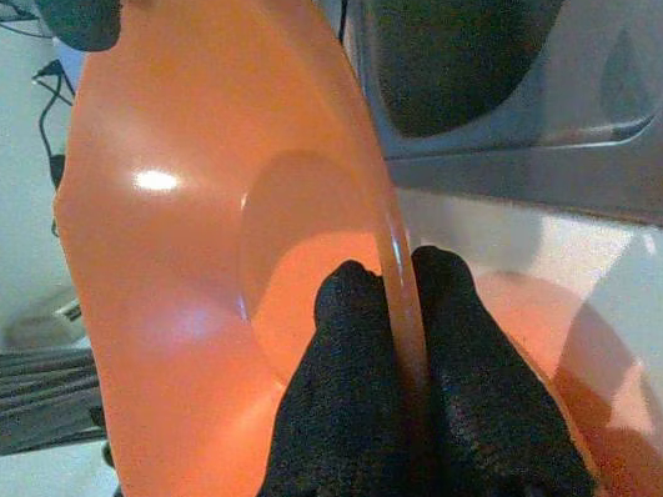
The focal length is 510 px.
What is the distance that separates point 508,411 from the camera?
5.9 centimetres

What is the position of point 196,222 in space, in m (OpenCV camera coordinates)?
(-0.056, -0.011, 0.214)

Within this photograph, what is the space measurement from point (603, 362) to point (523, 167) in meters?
0.072

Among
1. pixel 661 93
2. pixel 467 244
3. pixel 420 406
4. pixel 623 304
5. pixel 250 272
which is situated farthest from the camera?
pixel 467 244

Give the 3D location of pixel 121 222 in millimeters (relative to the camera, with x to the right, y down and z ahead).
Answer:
(-90, -11, 221)

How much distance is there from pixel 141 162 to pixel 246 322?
0.261 feet

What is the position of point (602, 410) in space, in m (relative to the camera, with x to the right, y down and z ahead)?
(0.085, 0.051, 0.153)

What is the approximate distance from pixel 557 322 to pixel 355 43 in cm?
39.4

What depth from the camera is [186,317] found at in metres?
0.226

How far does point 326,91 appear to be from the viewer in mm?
74

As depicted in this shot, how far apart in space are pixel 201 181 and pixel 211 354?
0.249 ft

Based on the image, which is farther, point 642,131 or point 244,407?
point 244,407

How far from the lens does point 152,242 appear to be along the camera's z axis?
223 mm

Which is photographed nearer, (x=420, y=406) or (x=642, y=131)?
(x=420, y=406)

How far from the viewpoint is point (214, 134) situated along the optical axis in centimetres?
18.7

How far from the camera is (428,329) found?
0.072m

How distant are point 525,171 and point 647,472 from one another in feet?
0.336

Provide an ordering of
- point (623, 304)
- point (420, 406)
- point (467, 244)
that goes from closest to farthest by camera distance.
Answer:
point (420, 406), point (623, 304), point (467, 244)

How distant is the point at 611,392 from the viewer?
14.9 cm

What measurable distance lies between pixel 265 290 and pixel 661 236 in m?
0.139

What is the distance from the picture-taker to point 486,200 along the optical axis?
22.3cm

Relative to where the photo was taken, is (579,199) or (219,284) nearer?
(579,199)

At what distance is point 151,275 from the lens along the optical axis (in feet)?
0.741
